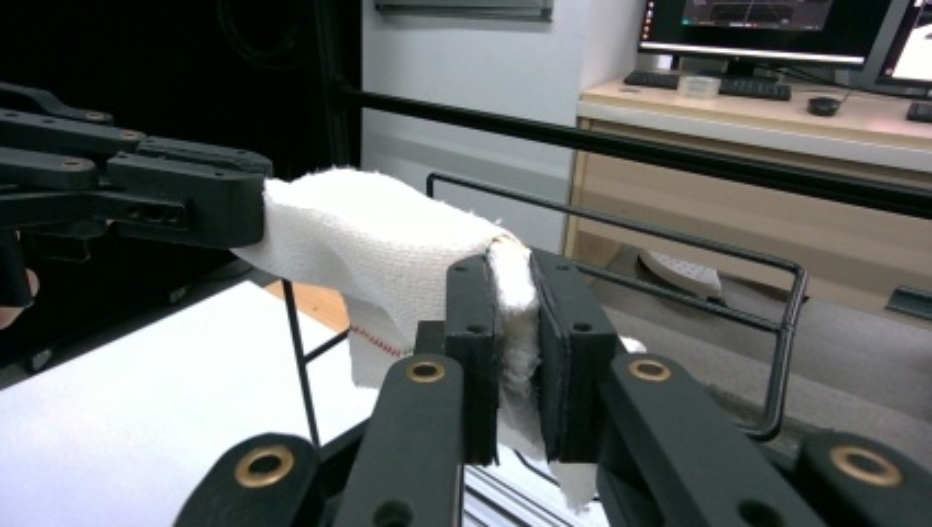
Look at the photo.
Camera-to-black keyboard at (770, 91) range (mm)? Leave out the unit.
1265

